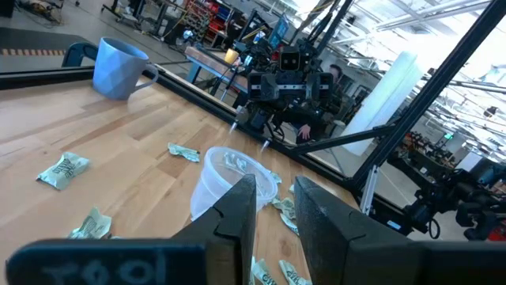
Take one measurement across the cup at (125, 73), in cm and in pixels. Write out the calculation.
Real size ≈ 11.9 cm
Edges: (120, 99), (131, 45)
Apparent size = sqrt((131 - 120)^2 + (99 - 45)^2) = 55 px
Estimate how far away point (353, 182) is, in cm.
79.4
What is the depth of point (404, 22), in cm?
378.6
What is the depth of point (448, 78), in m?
0.611
